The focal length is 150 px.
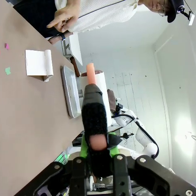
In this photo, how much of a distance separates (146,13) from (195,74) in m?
1.445

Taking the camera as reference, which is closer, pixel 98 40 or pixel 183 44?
pixel 183 44

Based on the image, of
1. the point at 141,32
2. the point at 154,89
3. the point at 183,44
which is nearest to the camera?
the point at 183,44

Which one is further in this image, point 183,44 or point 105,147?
point 183,44

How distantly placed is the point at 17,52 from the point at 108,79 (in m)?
3.763

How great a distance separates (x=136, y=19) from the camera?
2.591m

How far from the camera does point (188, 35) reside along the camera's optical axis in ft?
6.967

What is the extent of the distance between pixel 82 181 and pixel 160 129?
4.265 metres

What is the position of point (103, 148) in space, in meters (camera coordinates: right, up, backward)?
(0.005, -0.042, -0.118)

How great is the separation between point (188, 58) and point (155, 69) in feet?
5.207

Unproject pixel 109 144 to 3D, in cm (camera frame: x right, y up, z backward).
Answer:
(1.0, -4.0, -12.1)

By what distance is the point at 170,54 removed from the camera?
2991mm

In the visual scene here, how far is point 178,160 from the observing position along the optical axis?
326.0 centimetres

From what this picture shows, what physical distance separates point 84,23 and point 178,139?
350.3cm

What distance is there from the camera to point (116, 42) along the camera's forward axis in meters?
3.564

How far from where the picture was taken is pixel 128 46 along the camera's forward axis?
150.82 inches

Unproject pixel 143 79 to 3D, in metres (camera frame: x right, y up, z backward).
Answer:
(1.281, 0.518, -3.968)

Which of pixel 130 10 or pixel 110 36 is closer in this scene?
pixel 130 10

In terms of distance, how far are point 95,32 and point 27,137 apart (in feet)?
9.919

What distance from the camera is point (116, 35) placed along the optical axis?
3184mm

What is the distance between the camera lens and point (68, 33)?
1.006 m

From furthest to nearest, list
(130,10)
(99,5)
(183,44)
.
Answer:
(183,44), (130,10), (99,5)

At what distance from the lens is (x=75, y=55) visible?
1622 mm
